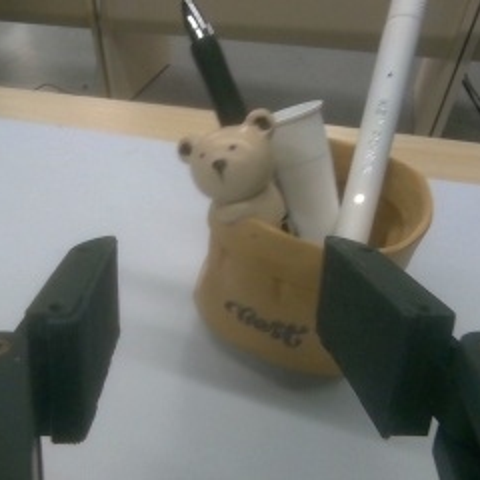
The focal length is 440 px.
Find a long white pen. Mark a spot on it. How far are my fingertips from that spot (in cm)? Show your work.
Where the fingertips would meet: at (216, 265), depth ~ 11.2 cm
Long white pen: at (381, 111), depth ~ 16.5 cm
Ahead = object depth - fingertip depth = 16.5 - 11.2 = 5.3 cm
Right of the fingertips ~ 6.7 cm
Down from the fingertips ~ -5.6 cm
Distance = sqrt(ahead**2 + right**2 + down**2) = sqrt(5.3**2 + 6.7**2 + (-5.6)**2) = 10.2 cm
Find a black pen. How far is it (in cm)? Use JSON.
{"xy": [215, 69], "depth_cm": 16.1}
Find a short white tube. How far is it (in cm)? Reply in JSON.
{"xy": [307, 165], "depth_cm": 16.3}
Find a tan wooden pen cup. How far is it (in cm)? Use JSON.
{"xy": [303, 291], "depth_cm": 15.1}
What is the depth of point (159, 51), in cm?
203.2
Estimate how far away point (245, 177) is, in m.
0.137
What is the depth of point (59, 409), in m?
0.072
